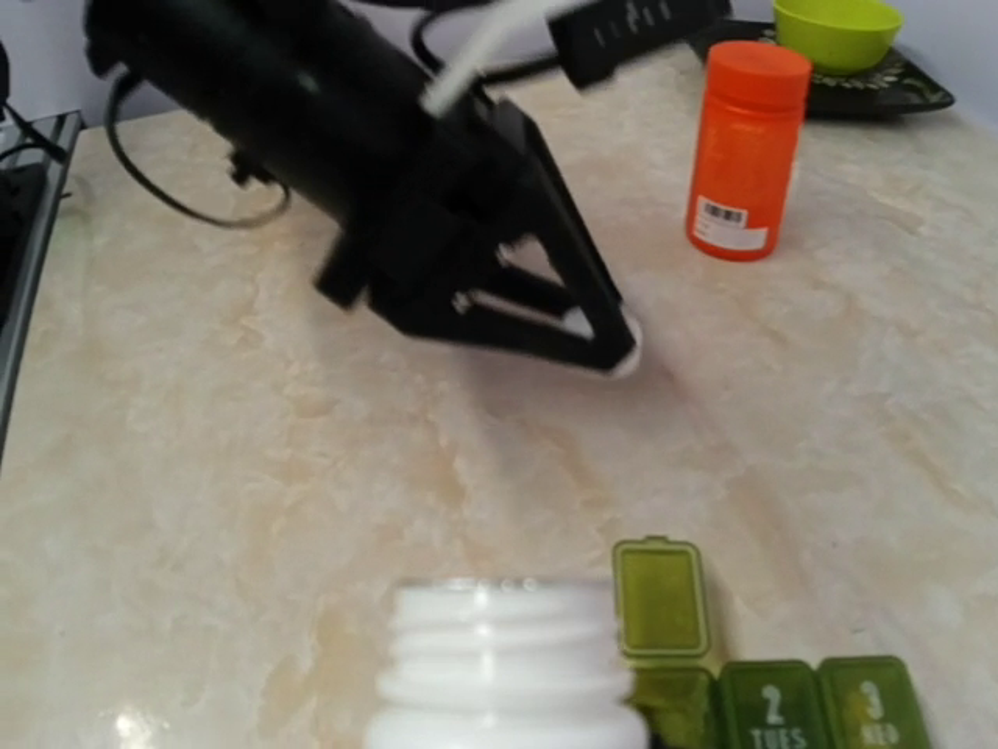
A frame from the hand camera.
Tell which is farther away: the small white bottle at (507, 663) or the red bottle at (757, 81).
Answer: red bottle
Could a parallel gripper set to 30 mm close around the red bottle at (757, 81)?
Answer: no
